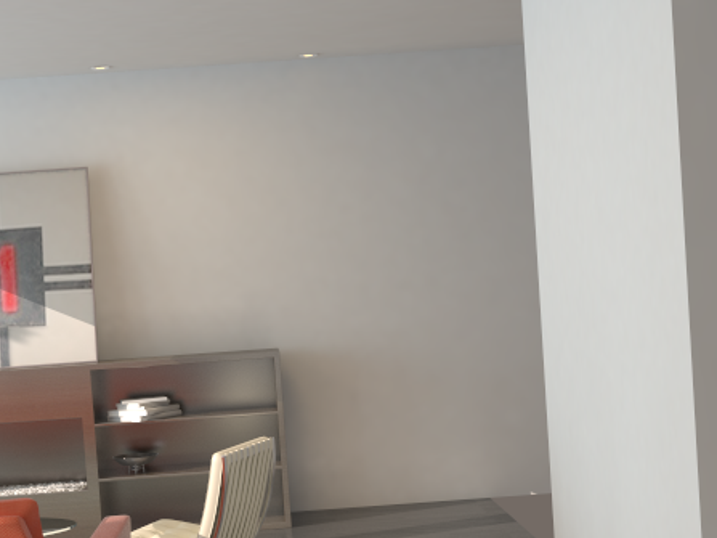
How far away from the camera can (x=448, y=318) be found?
32.9 feet

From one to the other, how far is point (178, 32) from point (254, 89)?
4.53 feet

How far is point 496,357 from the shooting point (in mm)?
10051

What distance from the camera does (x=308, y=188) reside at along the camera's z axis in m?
9.98

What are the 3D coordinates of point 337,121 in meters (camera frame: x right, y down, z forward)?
(-0.15, -1.02, 10.00)

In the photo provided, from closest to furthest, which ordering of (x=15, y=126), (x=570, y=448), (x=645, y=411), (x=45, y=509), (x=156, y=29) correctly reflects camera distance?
(x=645, y=411), (x=570, y=448), (x=156, y=29), (x=45, y=509), (x=15, y=126)

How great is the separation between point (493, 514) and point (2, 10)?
4415 millimetres

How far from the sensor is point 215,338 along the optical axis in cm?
991

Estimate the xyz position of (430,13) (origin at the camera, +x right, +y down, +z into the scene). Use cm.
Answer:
(43, -152, 868)

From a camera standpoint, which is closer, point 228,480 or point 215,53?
point 228,480

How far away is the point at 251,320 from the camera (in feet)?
32.6

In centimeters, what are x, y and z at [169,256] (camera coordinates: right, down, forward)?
(-132, -9, 990)

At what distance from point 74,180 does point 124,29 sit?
1.64 meters

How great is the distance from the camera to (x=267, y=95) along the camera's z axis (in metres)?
9.97

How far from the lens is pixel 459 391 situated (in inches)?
395

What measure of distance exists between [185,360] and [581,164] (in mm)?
4262

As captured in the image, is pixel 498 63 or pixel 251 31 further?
pixel 498 63

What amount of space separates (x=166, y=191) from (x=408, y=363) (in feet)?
6.81

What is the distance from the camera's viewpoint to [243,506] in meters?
6.78

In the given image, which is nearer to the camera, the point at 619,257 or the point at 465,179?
the point at 619,257

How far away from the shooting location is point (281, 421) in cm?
926

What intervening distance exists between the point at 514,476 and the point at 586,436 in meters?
4.35

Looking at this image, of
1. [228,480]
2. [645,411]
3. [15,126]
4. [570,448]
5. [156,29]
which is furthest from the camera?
[15,126]
